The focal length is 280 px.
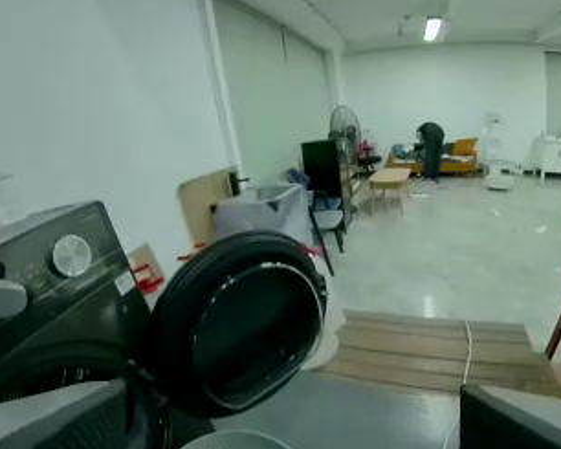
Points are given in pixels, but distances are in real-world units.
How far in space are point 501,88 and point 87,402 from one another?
6268mm

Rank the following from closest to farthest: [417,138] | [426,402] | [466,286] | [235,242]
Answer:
[235,242] → [426,402] → [466,286] → [417,138]

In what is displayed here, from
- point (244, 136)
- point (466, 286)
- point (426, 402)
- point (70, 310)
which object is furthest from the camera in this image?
point (244, 136)

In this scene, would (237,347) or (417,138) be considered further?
(417,138)

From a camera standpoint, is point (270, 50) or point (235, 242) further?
point (270, 50)

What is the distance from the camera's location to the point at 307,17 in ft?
11.033

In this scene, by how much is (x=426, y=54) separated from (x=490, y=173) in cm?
252.8

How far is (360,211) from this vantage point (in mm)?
3748

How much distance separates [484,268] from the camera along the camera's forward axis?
1904 mm

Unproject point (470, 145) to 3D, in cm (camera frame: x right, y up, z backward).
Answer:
(358.7, 158.5, -461.3)

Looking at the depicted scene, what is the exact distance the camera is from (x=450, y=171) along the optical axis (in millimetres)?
4893

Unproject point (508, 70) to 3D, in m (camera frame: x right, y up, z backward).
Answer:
(4.072, 2.925, -3.867)

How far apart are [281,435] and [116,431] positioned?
0.896 metres

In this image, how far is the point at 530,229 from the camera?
2.355 meters

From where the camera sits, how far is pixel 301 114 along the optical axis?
3831 millimetres

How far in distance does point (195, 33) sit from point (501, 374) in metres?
2.612

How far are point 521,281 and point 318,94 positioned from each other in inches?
157.57

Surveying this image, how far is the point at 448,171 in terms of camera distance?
4.900 m

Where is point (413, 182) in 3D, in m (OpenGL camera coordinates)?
(2.466, 0.825, -4.862)

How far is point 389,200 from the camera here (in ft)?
12.945

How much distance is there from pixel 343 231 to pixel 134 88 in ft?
8.008

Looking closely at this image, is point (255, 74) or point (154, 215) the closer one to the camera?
point (154, 215)

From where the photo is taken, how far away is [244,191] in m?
2.112
